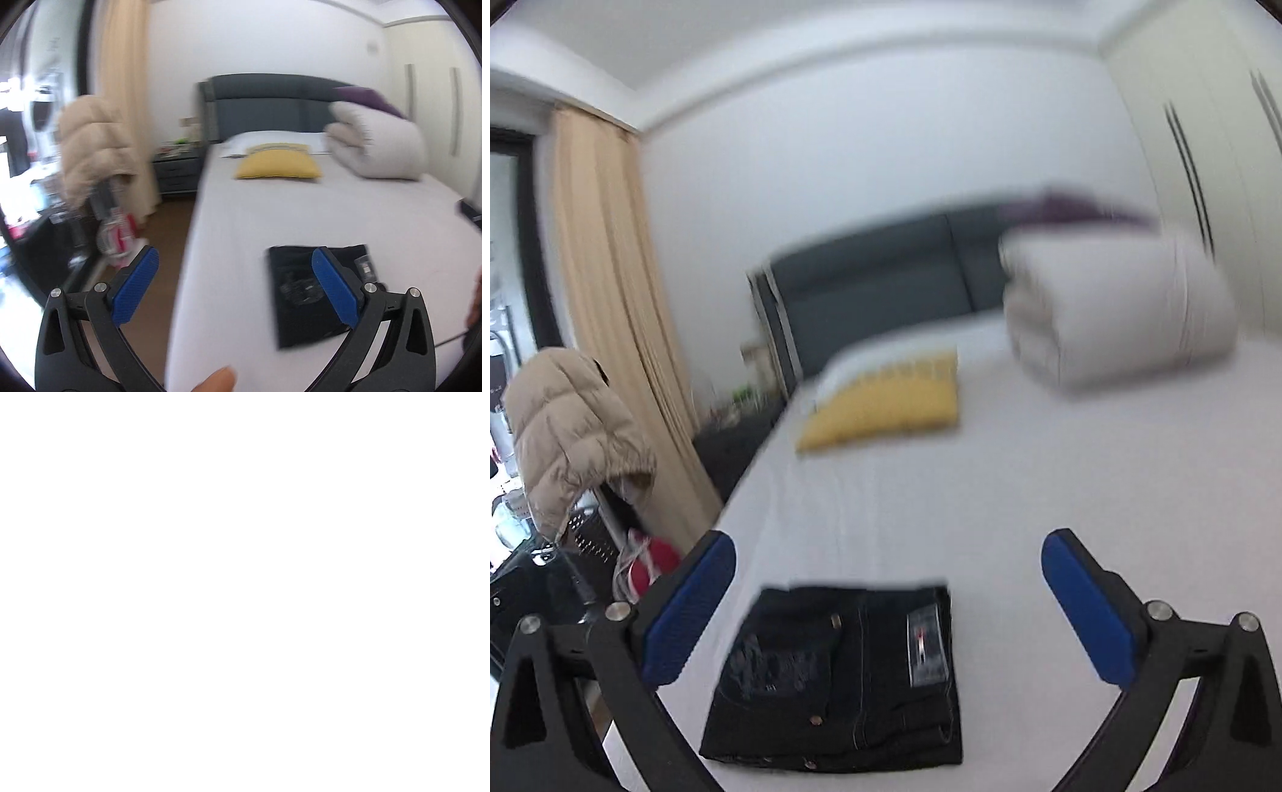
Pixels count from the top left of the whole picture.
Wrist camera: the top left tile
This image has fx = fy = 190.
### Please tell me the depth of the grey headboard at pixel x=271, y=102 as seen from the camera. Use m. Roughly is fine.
Approx. 1.52 m.

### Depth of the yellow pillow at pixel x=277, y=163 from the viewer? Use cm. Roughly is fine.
Approx. 85 cm.

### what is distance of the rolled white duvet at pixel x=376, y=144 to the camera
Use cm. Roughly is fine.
Approx. 68 cm.

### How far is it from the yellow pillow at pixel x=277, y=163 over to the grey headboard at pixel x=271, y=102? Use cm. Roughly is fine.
Approx. 96 cm.

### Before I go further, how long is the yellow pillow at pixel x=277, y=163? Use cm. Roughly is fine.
Approx. 37 cm.

